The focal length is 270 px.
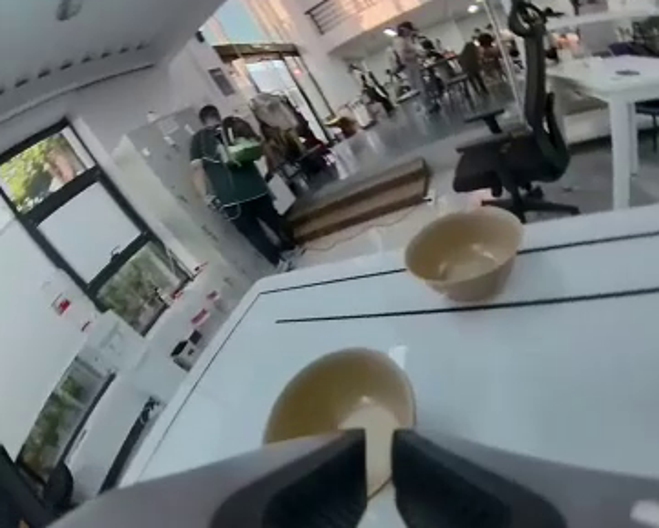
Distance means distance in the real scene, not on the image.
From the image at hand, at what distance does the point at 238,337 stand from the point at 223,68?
4424mm

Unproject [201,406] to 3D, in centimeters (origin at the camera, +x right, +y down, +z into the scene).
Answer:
(-18.8, 19.8, 35.3)

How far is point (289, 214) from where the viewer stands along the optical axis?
326.0cm

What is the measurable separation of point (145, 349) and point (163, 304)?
34.03 inches

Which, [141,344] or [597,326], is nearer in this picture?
[597,326]

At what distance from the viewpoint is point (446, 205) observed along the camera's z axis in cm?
204.8

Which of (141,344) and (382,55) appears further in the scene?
(382,55)

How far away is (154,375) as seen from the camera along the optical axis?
6.182 feet

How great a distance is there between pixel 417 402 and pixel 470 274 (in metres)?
0.152

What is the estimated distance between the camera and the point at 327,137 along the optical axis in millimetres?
4663

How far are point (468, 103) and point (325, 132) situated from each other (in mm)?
2402

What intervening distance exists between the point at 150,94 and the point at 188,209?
158.0 cm

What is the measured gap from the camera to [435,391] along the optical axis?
19.6 cm

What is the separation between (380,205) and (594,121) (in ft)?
6.664

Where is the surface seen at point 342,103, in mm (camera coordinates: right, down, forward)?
(169, -3032, 4874)

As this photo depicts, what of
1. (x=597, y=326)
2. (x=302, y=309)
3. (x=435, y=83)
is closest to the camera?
(x=597, y=326)

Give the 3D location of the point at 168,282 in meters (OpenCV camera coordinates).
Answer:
(-1.729, 0.168, 2.817)

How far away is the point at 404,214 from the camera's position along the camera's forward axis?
2.327 metres

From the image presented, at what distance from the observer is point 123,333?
1.784 meters

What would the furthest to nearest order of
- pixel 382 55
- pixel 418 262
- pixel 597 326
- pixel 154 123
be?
pixel 382 55, pixel 154 123, pixel 418 262, pixel 597 326

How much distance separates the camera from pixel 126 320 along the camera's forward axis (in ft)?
7.802

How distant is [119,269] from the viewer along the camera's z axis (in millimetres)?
2433
